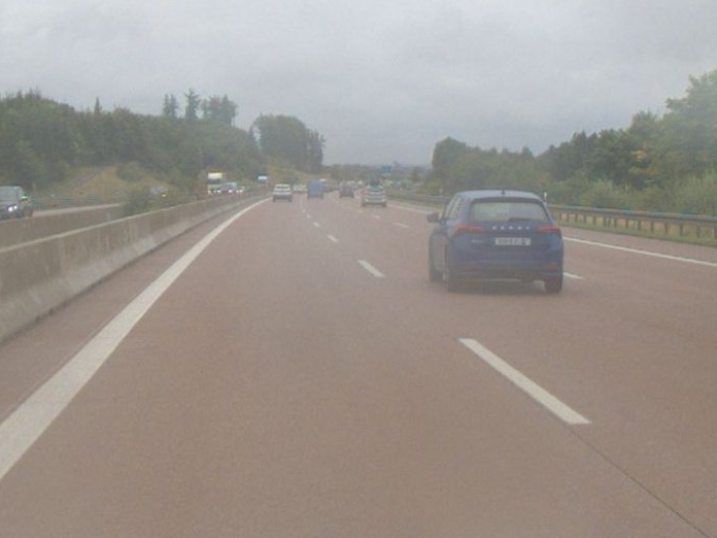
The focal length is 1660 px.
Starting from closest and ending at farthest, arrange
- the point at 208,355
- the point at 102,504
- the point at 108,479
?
the point at 102,504 < the point at 108,479 < the point at 208,355

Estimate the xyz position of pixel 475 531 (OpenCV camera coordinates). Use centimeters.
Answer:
(54, 115, 778)

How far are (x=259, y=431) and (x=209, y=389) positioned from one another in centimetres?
228

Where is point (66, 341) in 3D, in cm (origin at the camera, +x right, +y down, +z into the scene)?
(-288, 69, 1638)

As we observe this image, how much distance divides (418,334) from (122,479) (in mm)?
9189

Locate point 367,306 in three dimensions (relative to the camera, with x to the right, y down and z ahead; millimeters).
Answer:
(107, 466, 21806)

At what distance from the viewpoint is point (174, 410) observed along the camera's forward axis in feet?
37.7

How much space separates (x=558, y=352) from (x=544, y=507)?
788 cm

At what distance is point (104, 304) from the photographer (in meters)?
21.6

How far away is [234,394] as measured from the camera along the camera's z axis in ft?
41.0

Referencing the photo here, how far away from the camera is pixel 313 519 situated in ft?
25.7

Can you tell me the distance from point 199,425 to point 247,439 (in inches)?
26.1

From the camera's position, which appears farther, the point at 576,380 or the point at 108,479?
the point at 576,380

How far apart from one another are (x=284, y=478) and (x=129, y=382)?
14.6 ft

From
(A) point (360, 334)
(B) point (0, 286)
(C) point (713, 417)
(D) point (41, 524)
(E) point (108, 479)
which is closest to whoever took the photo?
(D) point (41, 524)

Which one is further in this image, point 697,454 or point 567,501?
point 697,454

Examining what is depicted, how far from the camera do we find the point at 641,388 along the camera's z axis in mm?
13184

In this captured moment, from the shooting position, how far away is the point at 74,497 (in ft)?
27.1

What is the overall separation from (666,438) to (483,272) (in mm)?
12481

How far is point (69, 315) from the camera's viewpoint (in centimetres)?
1958

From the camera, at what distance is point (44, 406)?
11730 millimetres

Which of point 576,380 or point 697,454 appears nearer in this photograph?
point 697,454

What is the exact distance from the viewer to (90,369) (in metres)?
14.0
